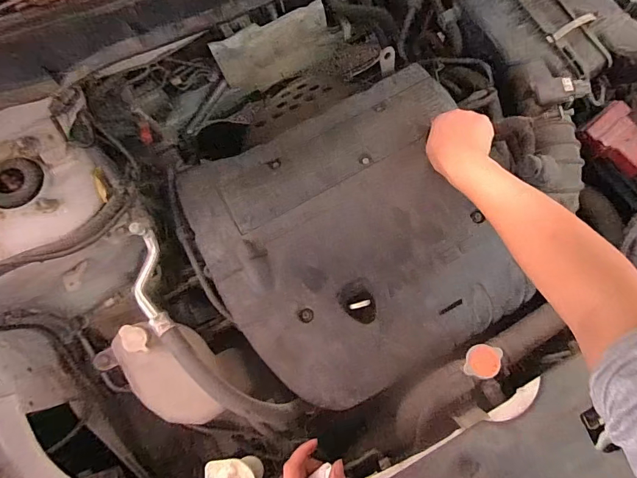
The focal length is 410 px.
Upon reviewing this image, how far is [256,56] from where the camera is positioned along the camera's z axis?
2.787 ft

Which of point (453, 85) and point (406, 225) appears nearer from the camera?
point (406, 225)

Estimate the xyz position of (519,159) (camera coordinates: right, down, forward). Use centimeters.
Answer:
(28.7, -11.3, 55.2)

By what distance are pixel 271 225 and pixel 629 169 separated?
564mm

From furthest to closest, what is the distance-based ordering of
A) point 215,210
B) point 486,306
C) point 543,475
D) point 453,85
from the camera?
point 453,85
point 215,210
point 486,306
point 543,475

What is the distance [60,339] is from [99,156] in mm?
296

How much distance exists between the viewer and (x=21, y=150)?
0.629 m

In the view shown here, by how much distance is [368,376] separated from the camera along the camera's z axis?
0.574 meters

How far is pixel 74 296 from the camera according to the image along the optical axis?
25.66 inches

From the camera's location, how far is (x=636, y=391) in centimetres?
26.3

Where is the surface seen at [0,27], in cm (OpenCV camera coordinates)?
(-33.6, -22.5, 46.9)

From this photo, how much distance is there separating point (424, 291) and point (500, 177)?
0.194 metres

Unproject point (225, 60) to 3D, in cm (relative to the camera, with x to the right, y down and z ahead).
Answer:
(-17.8, -35.0, 81.6)

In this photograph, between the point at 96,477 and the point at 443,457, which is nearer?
the point at 443,457

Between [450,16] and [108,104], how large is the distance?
2.002ft

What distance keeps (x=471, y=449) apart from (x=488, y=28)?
0.625 metres

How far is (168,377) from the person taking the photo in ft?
2.036

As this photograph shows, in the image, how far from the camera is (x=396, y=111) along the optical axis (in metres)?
0.641

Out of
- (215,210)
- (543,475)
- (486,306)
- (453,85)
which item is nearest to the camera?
(543,475)

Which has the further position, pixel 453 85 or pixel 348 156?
pixel 453 85

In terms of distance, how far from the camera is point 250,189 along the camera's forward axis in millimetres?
640

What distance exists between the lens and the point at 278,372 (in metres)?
0.554

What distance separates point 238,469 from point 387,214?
38.7 cm
